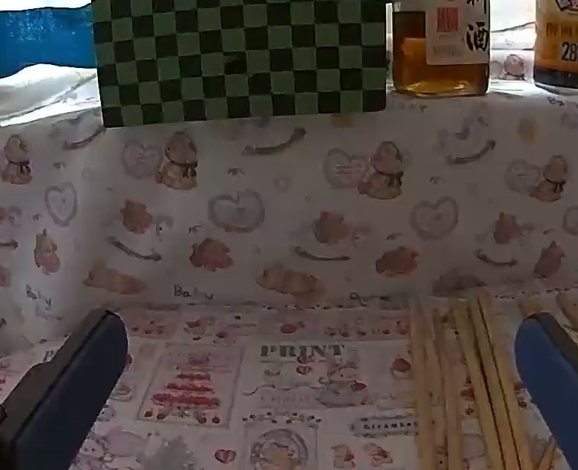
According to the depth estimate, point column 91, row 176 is 11.4 inches from the camera.
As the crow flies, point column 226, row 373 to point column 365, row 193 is 5.7 inches.
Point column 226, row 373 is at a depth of 10.7 inches.
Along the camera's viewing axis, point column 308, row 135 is 11.1 inches out.
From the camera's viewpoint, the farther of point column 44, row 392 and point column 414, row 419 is point column 414, row 419.
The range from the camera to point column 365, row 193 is 11.6 inches.
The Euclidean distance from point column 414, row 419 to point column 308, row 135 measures 7.0 inches.
